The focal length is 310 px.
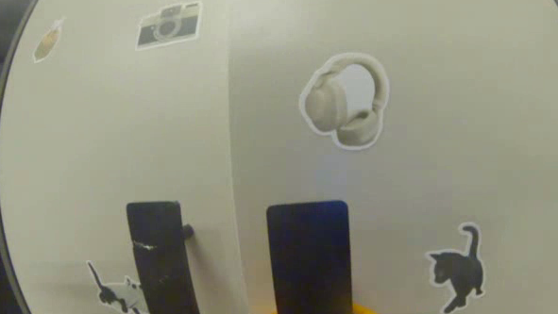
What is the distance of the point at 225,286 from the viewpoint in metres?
0.147

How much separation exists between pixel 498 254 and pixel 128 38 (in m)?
0.270

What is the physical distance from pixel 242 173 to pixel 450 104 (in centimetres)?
11.5

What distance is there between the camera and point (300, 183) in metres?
0.143

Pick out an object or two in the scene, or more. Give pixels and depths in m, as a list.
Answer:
- headphone sticker [345, 99]: 0.144 m
- black cat sticker [457, 267]: 0.128 m

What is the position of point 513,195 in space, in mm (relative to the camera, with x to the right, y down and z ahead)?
(127, 21, 127)

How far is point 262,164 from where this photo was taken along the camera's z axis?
14.7 cm

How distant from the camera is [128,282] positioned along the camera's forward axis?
15.3 cm

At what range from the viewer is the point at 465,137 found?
0.134m

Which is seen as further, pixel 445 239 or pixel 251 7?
pixel 251 7

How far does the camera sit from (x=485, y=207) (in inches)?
5.07

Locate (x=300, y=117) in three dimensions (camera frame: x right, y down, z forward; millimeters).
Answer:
(10, -22, 146)

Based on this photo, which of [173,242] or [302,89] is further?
[302,89]

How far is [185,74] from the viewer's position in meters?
0.159

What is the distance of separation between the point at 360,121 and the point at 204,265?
0.386 ft

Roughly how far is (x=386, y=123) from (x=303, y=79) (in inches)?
1.90

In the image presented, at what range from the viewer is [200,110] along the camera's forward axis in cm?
15.6
